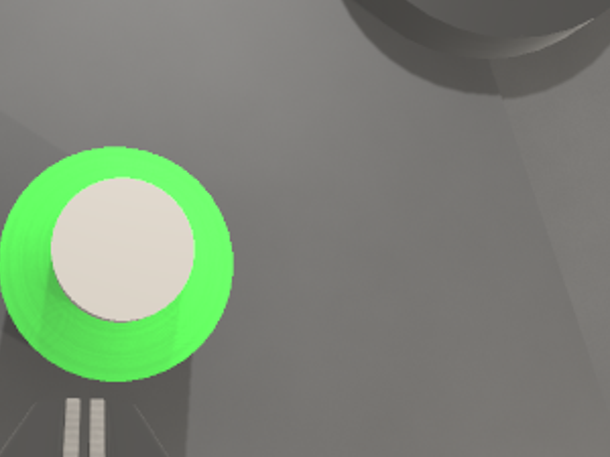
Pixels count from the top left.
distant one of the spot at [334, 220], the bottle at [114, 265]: the spot at [334, 220]
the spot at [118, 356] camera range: 25.5 cm
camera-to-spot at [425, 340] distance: 36.2 cm
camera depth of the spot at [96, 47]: 35.1 cm
